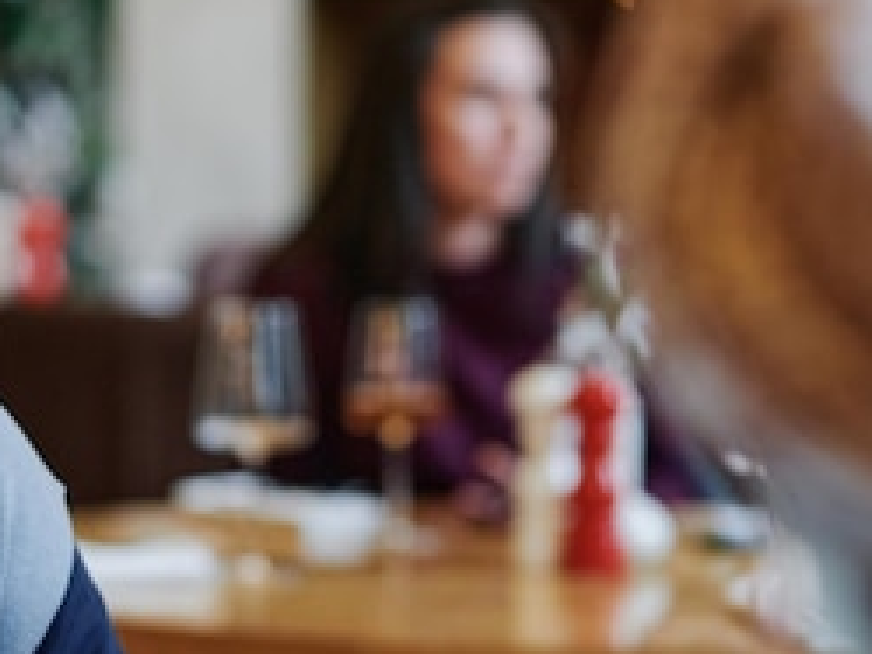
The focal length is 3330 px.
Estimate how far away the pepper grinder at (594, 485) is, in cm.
315.8
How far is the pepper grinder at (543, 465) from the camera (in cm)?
321.7
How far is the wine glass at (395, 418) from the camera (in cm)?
324.2
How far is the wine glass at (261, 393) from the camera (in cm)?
314.1
